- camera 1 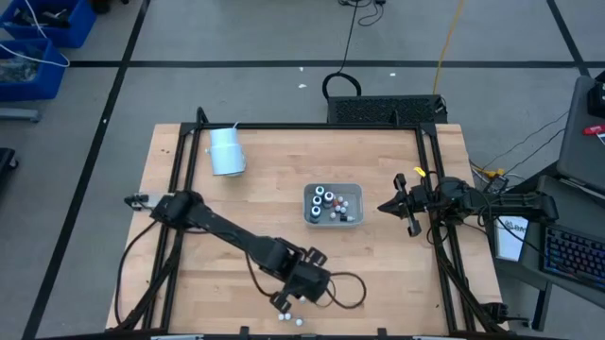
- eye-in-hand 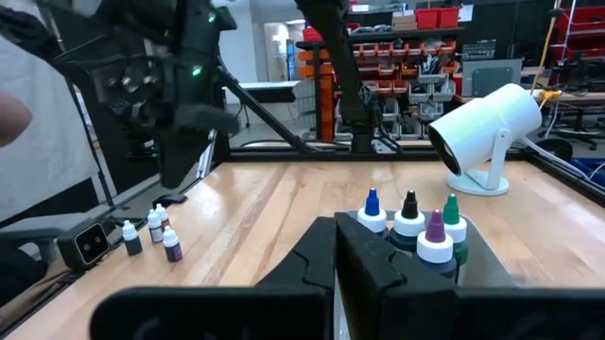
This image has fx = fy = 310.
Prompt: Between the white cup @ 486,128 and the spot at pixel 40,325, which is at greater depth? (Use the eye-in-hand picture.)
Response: white cup @ 486,128

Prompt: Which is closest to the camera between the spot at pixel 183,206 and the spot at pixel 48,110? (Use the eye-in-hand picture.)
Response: spot at pixel 183,206

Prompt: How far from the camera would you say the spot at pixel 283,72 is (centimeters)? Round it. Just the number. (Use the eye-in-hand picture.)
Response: 468

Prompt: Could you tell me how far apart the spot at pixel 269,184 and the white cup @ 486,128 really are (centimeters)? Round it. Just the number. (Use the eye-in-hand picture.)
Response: 41

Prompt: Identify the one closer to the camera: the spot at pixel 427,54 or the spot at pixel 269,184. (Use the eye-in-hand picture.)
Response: spot at pixel 269,184

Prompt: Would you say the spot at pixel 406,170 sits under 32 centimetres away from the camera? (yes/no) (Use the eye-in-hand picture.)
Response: No

